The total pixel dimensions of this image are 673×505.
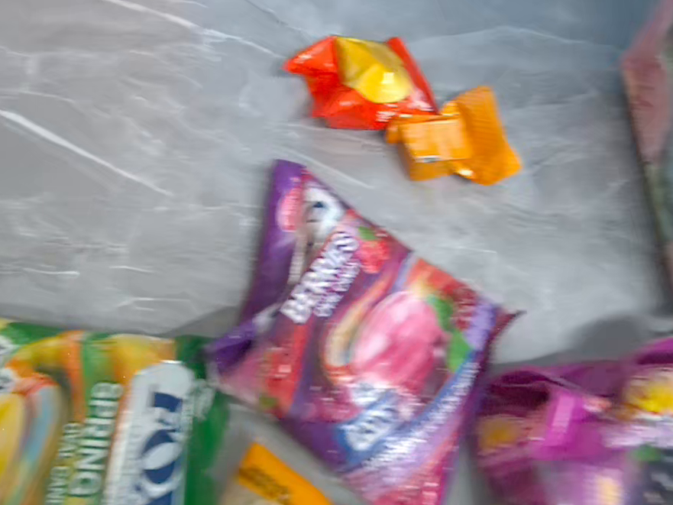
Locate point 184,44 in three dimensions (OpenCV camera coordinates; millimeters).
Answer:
(-112, -142, 371)

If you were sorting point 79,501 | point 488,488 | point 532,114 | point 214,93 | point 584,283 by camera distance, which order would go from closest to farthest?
1. point 79,501
2. point 488,488
3. point 584,283
4. point 214,93
5. point 532,114

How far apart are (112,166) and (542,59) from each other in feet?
1.10

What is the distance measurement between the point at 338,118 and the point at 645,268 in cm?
22.1

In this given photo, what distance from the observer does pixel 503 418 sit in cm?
25.4

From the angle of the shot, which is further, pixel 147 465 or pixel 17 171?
pixel 17 171

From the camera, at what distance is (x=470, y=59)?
1.338ft

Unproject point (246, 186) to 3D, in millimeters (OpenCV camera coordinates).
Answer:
(-58, -40, 325)

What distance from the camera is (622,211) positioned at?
0.36m

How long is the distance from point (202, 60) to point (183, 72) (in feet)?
0.06

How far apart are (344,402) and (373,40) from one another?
24.4cm

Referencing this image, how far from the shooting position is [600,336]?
31.6 cm

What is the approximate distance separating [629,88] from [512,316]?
0.701 ft

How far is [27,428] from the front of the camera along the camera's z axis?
0.22 metres

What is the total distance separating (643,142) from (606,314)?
0.13 meters

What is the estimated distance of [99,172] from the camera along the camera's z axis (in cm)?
31.4

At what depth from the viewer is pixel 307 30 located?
1.298 ft

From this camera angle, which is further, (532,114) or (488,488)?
(532,114)

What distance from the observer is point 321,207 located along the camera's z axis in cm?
28.1

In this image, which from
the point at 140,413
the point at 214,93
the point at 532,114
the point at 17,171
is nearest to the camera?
the point at 140,413

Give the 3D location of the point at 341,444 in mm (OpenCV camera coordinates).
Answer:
(2, 82, 236)

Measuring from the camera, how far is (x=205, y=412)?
248 millimetres

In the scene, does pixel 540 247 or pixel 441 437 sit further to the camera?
pixel 540 247
